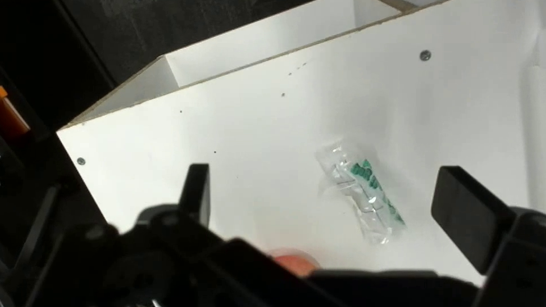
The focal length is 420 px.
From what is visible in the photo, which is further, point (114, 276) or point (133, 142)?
point (133, 142)

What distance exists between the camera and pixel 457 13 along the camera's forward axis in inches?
11.60

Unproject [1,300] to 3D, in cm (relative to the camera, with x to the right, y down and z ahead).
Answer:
(-63.3, 34.4, 93.6)

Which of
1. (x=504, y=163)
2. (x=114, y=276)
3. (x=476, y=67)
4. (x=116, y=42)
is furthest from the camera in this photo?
(x=116, y=42)

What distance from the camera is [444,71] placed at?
312mm

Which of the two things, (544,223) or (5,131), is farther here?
(5,131)

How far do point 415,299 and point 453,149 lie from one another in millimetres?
271

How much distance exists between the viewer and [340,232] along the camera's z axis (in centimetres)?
37.3

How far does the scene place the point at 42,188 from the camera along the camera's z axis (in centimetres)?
128.1

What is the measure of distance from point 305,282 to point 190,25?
107.8 centimetres

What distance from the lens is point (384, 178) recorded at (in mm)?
350

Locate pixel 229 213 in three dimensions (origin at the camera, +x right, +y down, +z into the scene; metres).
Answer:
(-0.040, 0.054, 0.371)

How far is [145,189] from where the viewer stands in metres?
0.366

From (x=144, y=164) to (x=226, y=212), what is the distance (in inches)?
3.29

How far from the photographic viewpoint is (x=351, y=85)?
31.9 cm

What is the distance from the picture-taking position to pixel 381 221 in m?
0.366

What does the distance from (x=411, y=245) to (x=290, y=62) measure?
19.5 cm

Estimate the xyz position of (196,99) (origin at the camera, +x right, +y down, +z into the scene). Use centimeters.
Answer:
(-6.1, -4.4, 32.9)

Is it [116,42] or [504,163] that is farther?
[116,42]

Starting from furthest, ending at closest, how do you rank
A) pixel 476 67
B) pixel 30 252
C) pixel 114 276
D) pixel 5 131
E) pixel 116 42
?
pixel 30 252 > pixel 116 42 > pixel 5 131 > pixel 476 67 > pixel 114 276

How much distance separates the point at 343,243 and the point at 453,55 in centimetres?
18.0

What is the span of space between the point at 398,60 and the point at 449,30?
38 mm

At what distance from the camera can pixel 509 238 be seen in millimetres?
105
